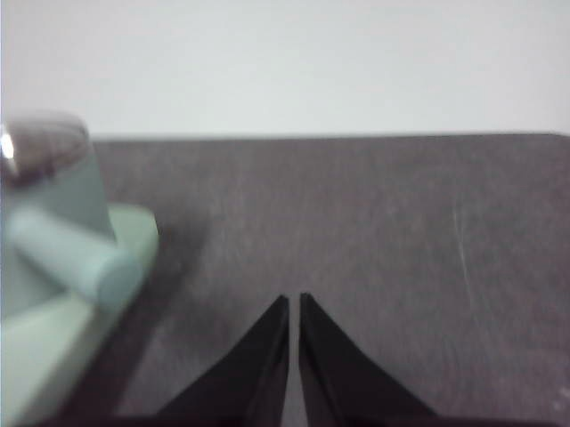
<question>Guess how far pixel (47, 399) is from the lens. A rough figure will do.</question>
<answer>Its depth is about 8 in.</answer>
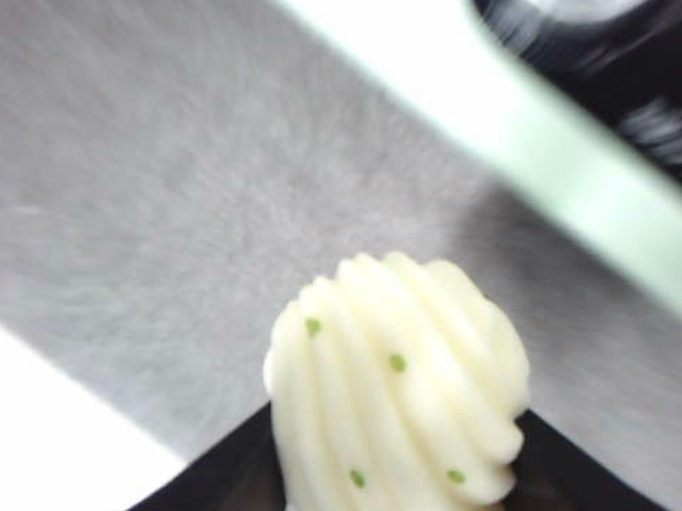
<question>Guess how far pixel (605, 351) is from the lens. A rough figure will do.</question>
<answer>Its depth is about 8 in.</answer>
